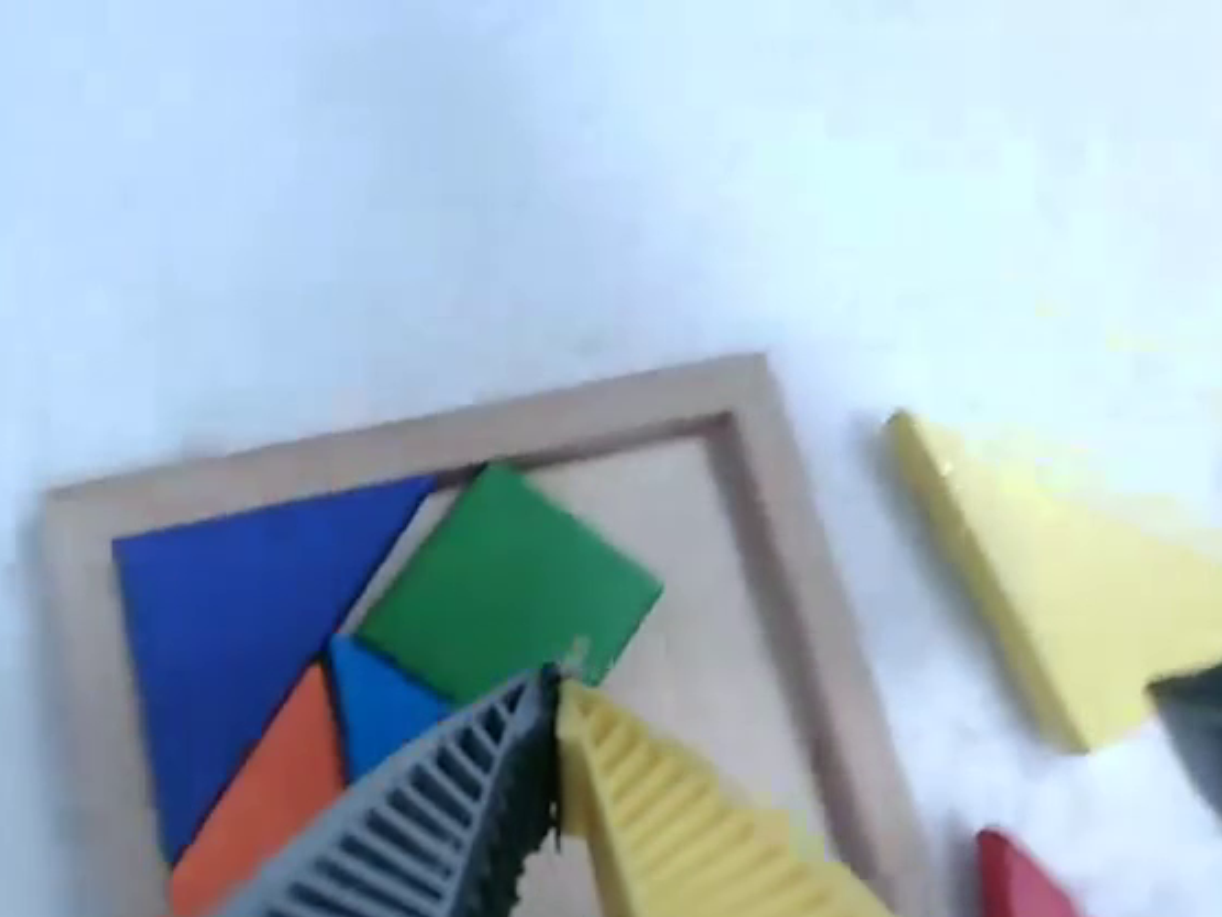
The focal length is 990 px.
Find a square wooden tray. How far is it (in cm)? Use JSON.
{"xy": [801, 597], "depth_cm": 17.0}
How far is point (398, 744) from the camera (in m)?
0.149
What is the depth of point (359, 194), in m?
0.181
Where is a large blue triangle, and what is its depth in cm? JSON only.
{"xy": [242, 605], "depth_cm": 15.0}
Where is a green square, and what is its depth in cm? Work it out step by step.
Position in the image: (508, 581)
Edges: (442, 699), (580, 519)
Size in the image = √((580 - 442)² + (699 - 519)²) = 227 px
Physical size ≈ 3.6 cm
Distance from the camera = focal length · physical size / size in the image = 990 · 3.6 / 227 = 15.7 cm
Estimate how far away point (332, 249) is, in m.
0.177
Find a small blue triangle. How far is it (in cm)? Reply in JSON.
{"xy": [383, 693], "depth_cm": 15.1}
